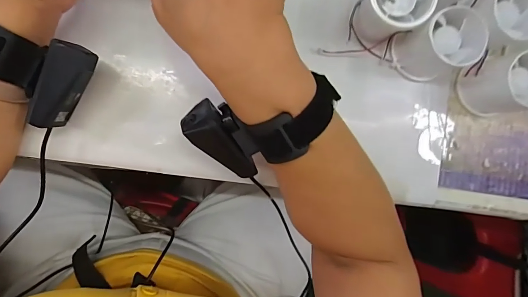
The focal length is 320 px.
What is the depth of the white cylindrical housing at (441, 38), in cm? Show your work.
Opposite edges: (394, 58), (487, 26)
Real size ≈ 8.8 cm
Apparent size = √((487 - 394)² + (58 - 26)²) = 98 px
Depth = focal length × real size / apparent size = 320 × 8.8 / 98 = 28.7 cm
